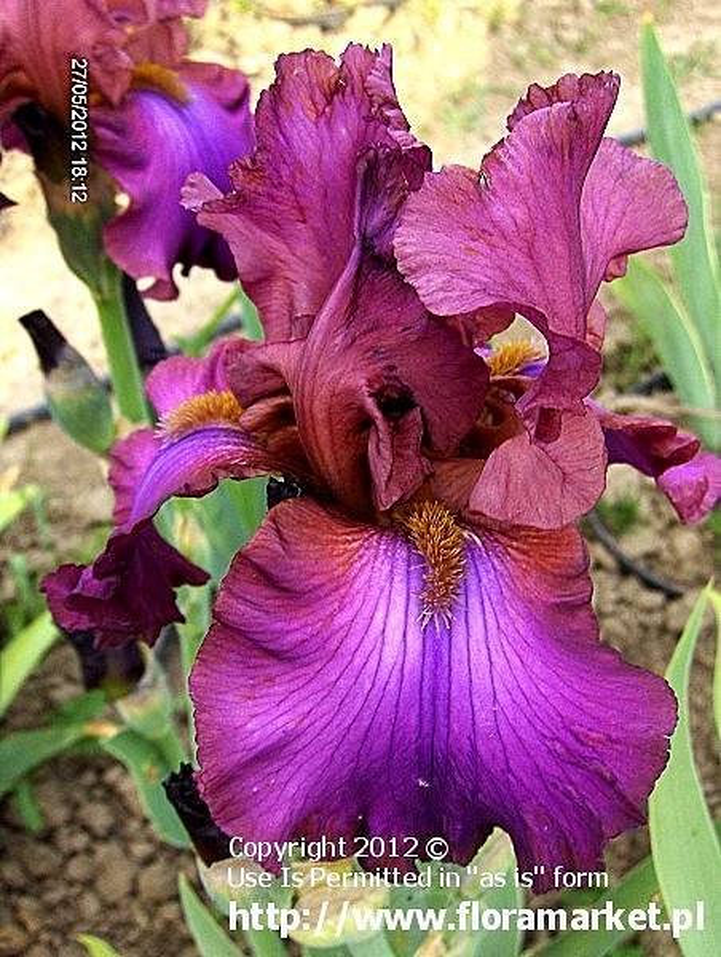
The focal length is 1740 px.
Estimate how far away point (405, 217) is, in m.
0.266
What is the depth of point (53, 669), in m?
0.520
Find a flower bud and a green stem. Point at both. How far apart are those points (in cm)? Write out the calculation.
Flower bud: at (70, 386), depth ≈ 38.8 cm
Green stem: at (120, 351), depth ≈ 39.9 cm
Difference across the image ≈ 1.3 cm
Depth difference = 39.9 - 38.8 = 1.1 cm
Straight-line distance = sqrt(difference across the image^2 + depth difference^2) = sqrt(1.3^2 + 1.1^2) = 1.7 cm
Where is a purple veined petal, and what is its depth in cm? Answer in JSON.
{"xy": [421, 696], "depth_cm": 27.0}
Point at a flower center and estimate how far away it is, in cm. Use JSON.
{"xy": [436, 555], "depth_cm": 27.7}
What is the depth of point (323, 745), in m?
0.267
